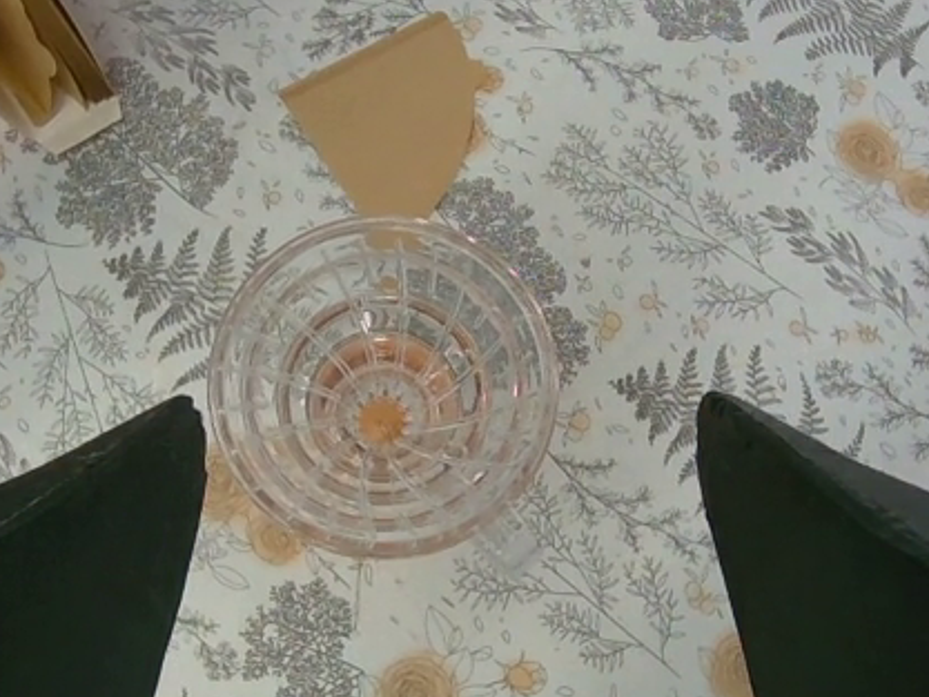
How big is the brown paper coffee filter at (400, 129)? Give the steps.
True span ≈ 9.8 cm
Edge pixels: (327, 167), (472, 93)
Span in pixels = sqrt((472 - 327)^2 + (167 - 93)^2) = 163 px
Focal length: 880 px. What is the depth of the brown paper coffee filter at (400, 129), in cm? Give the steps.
Depth = focal length * true span / span in pixels = 880 * 9.8 / 163 = 52.9 cm
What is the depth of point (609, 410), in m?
0.478
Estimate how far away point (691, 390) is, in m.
0.485
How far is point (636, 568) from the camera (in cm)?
45.6
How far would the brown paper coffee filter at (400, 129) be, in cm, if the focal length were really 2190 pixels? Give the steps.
Depth = focal length * true span / span in pixels = 2190 * 9.8 / 163 = 131.7 cm
